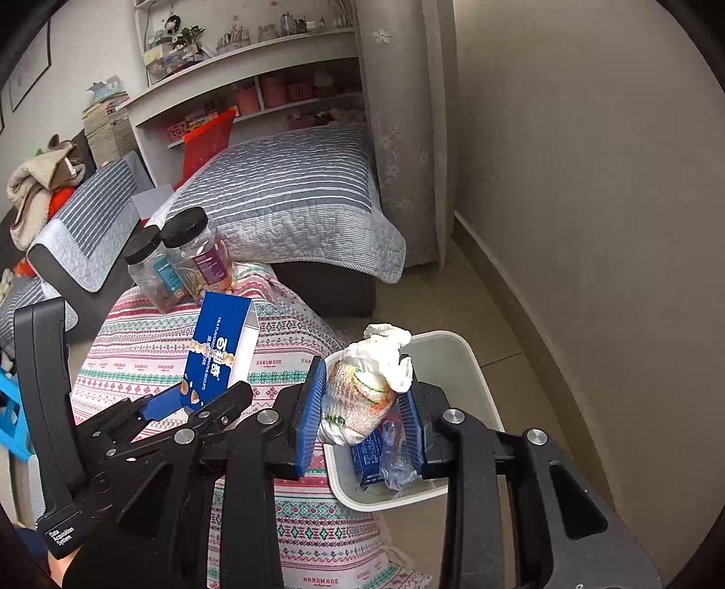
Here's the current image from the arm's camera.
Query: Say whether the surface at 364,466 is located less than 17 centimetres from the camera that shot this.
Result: Nope
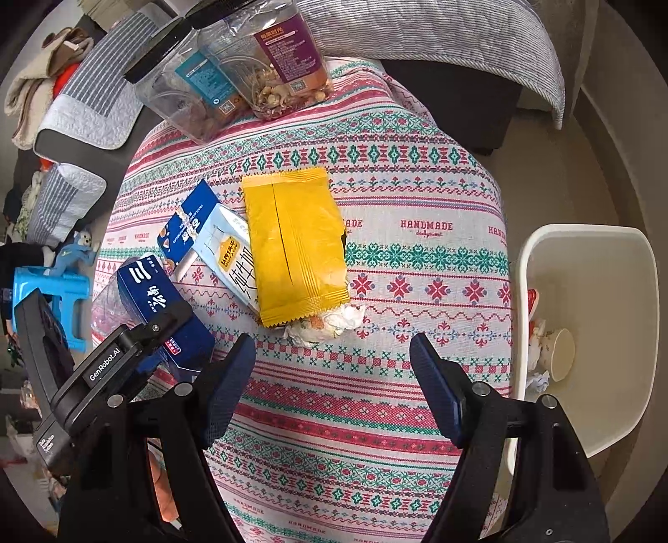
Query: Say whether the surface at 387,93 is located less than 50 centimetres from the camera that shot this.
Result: Yep
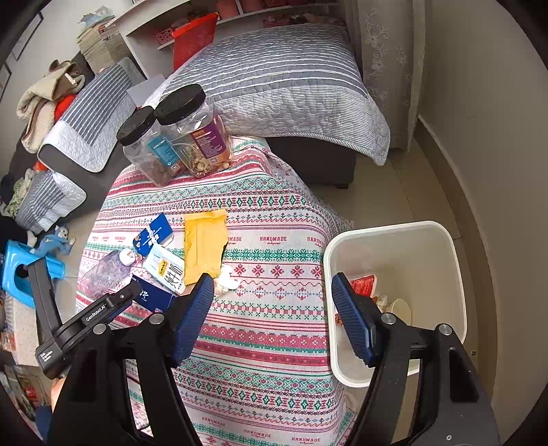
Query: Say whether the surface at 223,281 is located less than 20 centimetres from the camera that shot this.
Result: Nope
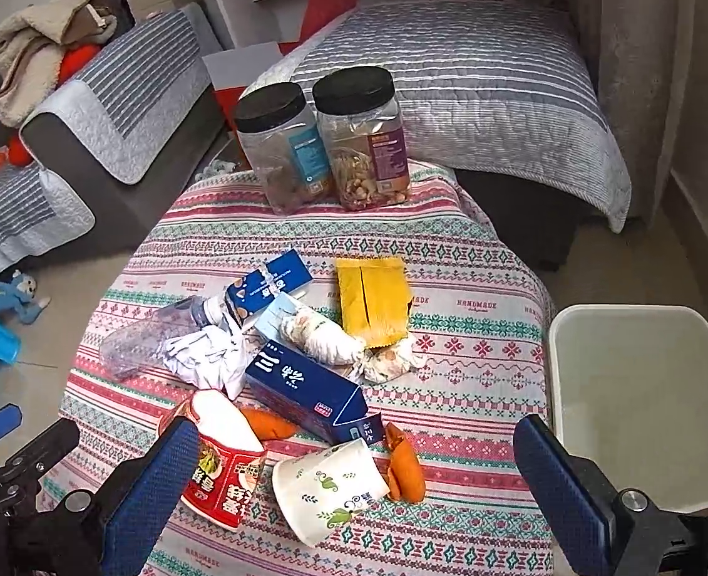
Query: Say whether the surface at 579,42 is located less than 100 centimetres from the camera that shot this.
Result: Yep
